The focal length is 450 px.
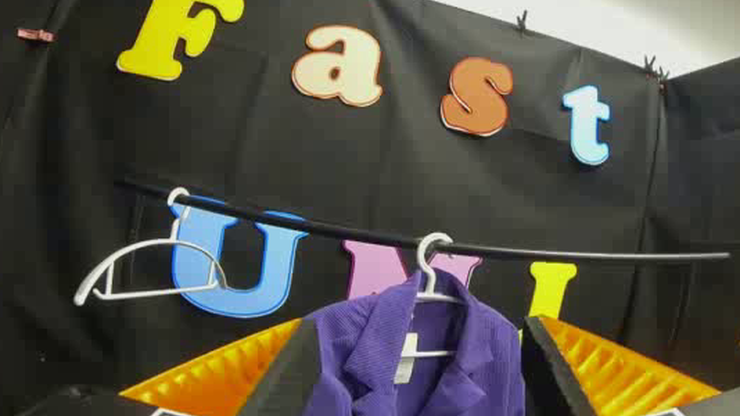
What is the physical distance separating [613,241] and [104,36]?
5.068ft

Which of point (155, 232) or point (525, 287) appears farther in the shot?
point (525, 287)

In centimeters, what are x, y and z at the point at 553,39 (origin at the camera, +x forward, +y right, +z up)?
(120.2, 57.5, 58.3)

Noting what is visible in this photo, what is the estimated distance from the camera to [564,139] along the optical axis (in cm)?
115.1

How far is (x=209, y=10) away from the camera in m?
1.017

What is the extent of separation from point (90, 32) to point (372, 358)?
1127 millimetres

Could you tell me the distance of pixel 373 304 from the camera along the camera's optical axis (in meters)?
0.516

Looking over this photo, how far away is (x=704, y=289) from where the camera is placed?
0.869 meters

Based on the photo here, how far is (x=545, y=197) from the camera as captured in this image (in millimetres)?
1114

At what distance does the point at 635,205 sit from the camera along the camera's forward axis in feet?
3.799

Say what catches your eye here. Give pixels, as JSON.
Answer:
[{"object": "white hanger", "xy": [430, 273]}]

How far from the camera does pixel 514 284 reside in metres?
1.072

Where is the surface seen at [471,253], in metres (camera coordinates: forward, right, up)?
(0.547, 0.126, -0.067)

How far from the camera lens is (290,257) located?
3.241ft

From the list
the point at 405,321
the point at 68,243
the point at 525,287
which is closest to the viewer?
the point at 405,321

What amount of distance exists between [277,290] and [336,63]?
64.5cm

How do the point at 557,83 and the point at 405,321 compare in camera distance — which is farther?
the point at 557,83

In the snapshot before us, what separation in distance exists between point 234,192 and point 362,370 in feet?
2.073
